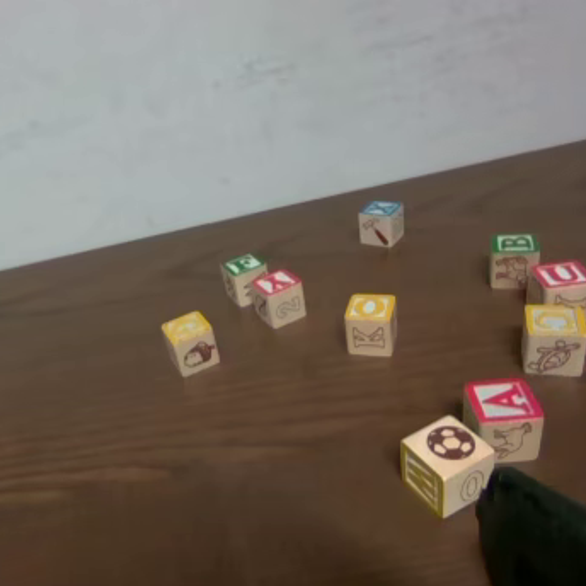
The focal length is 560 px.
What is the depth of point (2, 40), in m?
0.513
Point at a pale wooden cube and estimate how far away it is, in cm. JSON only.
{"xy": [556, 327], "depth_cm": 31.3}
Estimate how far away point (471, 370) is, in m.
0.341
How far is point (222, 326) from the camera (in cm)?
44.2
